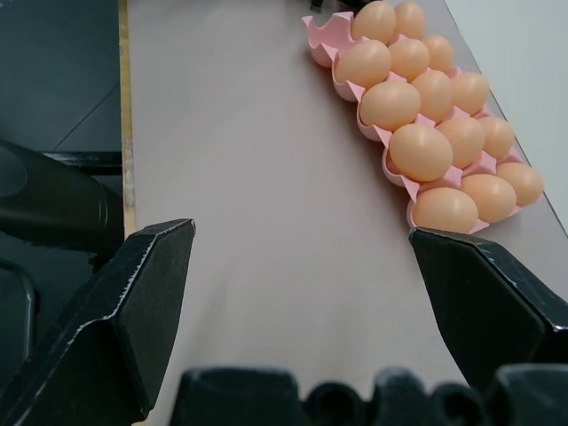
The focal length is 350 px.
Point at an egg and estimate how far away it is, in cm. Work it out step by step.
Position in the image: (419, 150)
Endpoints: (398, 129), (443, 175)
Span in the image = sqrt((443 - 398)^2 + (175 - 129)^2) = 64 px
Actual span: about 4.7 cm
Depth = focal length * actual span / span in the image = 350 * 4.7 / 64 = 25.7 cm
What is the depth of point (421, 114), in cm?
28.8
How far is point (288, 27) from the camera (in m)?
0.340
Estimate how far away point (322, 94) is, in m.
0.314
